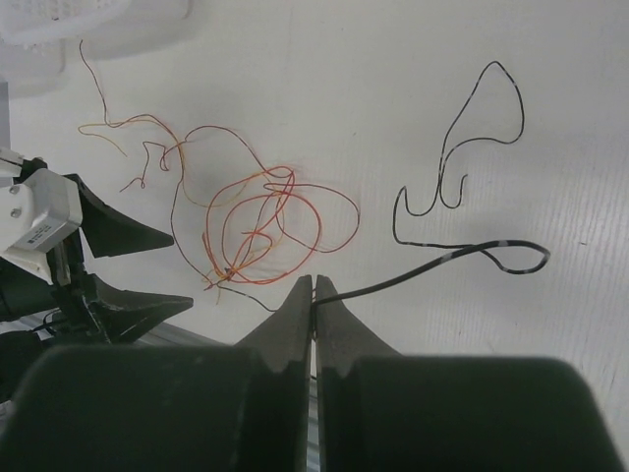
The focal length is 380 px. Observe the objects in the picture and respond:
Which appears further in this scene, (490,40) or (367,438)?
(490,40)

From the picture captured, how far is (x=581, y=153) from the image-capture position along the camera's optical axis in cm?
29.4

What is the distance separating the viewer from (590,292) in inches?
11.90

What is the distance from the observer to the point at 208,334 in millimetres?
500

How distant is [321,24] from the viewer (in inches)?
15.09

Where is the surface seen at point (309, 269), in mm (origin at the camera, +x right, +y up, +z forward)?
(-7, -34, 417)

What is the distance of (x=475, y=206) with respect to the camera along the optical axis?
1.093 feet

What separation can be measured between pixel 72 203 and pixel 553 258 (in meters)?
0.366

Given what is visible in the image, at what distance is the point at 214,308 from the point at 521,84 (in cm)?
40.9

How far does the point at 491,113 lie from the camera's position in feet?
1.047

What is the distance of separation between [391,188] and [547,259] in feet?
0.478

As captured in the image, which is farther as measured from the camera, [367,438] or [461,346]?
[461,346]

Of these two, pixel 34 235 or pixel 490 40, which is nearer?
pixel 34 235

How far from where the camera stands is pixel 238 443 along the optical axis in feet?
0.104

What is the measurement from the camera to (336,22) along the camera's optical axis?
37.6cm

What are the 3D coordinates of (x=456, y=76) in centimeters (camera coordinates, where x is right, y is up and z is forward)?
(12.2, 14.0, 32.9)

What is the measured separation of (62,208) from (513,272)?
34.5 centimetres
